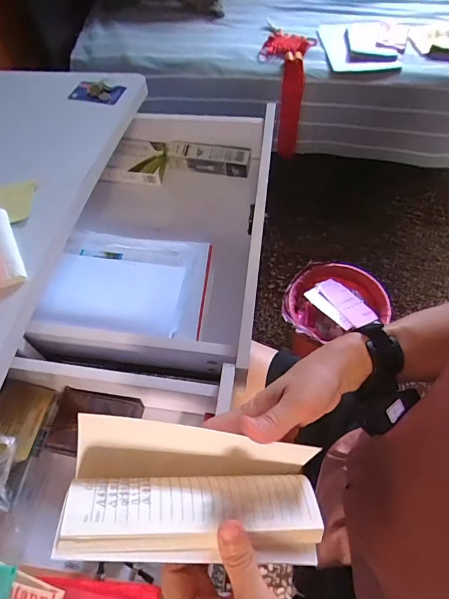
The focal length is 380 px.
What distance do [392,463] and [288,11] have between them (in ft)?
4.303

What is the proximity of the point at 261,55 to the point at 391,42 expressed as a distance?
0.370 m

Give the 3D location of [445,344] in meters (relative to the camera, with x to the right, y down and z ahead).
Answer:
(0.219, 0.045, 0.380)

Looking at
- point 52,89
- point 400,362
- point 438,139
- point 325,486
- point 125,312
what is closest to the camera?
point 400,362

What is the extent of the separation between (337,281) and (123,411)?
74.1cm

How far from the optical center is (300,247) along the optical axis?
1.487 meters

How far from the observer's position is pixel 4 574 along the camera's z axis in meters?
0.382

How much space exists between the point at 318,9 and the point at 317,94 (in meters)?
0.268

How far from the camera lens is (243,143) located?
2.343 feet

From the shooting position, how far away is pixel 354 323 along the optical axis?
95.4cm

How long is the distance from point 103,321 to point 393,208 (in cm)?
134.5

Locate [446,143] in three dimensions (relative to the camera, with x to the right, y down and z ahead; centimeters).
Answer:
(67.9, -47.7, 117.1)

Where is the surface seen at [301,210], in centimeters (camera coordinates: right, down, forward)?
(29.8, -34.3, 147.8)

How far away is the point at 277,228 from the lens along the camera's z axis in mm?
1471

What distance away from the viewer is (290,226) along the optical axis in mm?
1494

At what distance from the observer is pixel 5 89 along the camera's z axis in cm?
67.4

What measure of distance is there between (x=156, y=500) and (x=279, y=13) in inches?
52.38

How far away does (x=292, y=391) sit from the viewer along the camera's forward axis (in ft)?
1.069

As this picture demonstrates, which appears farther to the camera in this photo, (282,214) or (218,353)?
(282,214)

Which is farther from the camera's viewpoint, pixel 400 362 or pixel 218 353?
pixel 218 353

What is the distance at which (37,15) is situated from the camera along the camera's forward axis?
1.136m

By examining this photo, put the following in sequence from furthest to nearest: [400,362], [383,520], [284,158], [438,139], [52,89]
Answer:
[284,158] → [438,139] → [52,89] → [400,362] → [383,520]

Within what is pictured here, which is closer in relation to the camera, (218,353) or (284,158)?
(218,353)
